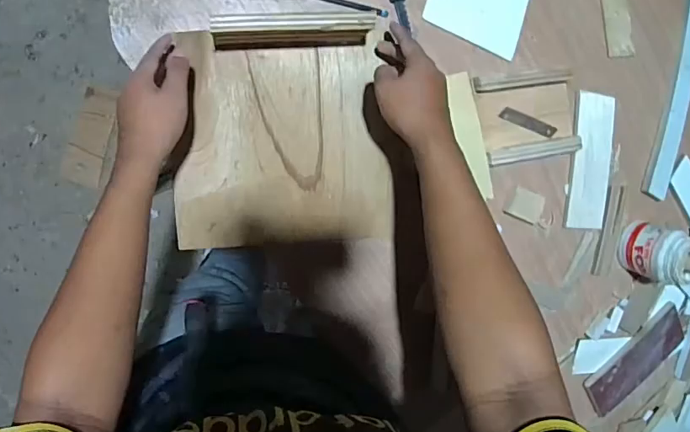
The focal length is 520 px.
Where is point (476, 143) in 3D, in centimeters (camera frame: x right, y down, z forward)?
(16.8, -9.0, 64.0)

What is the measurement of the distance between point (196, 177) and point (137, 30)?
0.196 meters

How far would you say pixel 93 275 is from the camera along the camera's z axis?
0.369 metres

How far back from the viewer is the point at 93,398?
0.328 meters

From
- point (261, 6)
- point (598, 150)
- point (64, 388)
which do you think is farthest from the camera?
point (598, 150)

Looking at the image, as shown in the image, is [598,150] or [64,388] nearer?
[64,388]

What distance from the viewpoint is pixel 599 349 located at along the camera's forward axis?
773 millimetres

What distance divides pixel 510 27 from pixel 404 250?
1.086ft

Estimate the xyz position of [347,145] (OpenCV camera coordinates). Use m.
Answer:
(0.004, -0.085, 0.627)

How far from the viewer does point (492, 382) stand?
15.00 inches

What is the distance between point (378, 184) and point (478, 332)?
285 millimetres

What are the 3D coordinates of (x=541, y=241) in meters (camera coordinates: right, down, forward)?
(0.284, 0.037, 0.708)

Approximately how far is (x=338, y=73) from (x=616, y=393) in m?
0.714

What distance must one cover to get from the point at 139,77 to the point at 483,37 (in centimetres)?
43.0

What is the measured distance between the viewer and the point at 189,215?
1.982ft

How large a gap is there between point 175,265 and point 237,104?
882mm

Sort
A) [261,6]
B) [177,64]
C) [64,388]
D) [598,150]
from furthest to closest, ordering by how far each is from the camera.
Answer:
[598,150] > [261,6] > [177,64] > [64,388]

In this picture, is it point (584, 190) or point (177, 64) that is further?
point (584, 190)

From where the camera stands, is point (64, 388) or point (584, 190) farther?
point (584, 190)

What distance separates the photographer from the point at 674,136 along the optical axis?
714mm

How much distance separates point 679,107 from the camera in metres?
0.712

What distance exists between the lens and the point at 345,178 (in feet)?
2.072

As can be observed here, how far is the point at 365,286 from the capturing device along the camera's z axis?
66.8 cm
